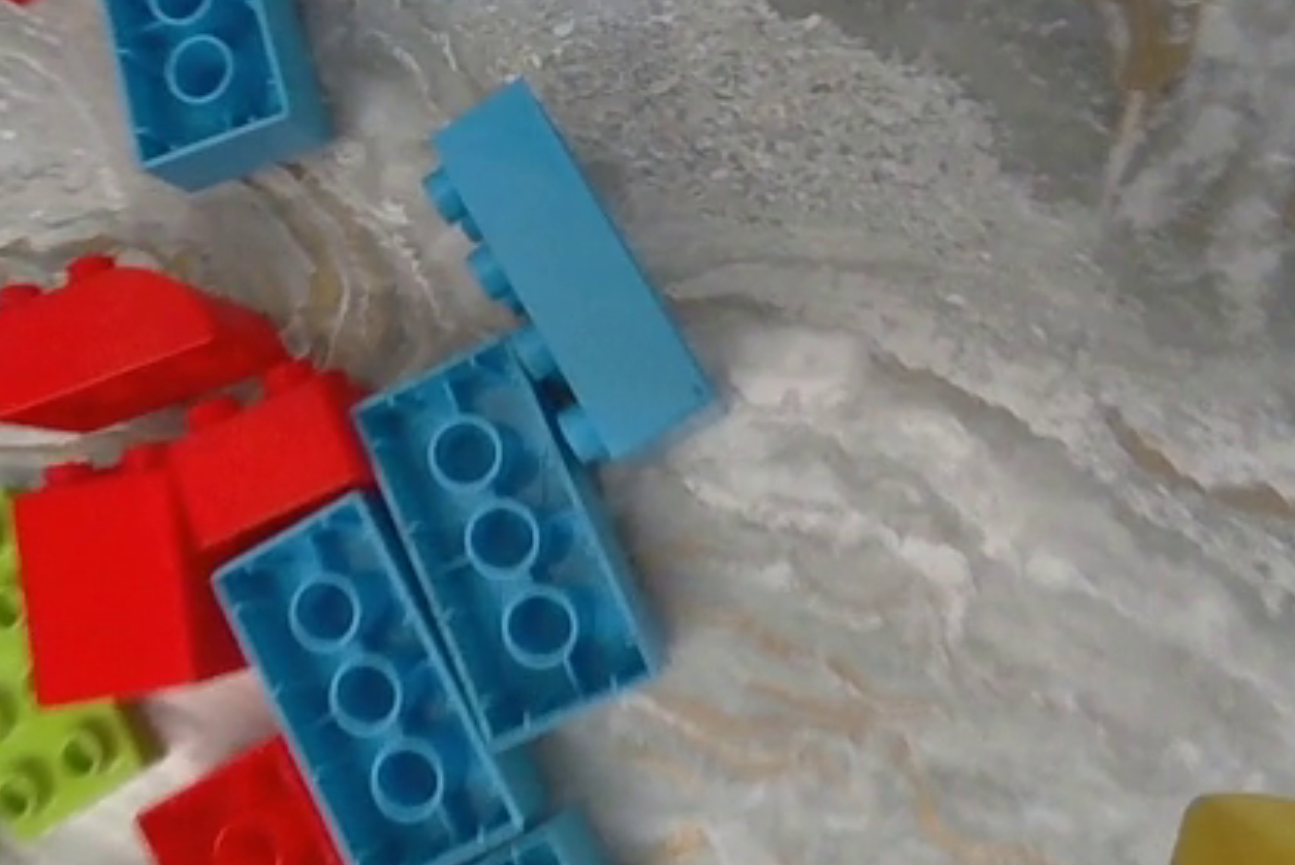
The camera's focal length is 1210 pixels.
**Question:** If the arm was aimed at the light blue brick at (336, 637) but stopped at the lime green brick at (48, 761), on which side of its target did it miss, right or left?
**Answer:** Left.

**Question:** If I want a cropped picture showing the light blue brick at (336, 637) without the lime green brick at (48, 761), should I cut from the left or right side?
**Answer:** Left.

